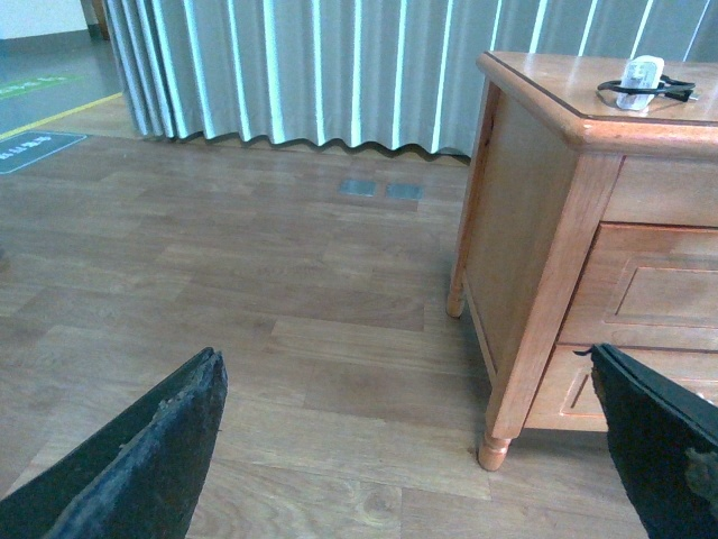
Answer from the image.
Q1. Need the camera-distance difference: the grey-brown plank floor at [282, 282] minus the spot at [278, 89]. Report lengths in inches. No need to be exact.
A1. -28 in.

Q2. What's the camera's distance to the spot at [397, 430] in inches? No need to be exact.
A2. 28 in.

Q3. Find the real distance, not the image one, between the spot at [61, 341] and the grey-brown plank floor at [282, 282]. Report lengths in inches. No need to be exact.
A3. 18 in.

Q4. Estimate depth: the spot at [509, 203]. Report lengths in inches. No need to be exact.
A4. 23 in.

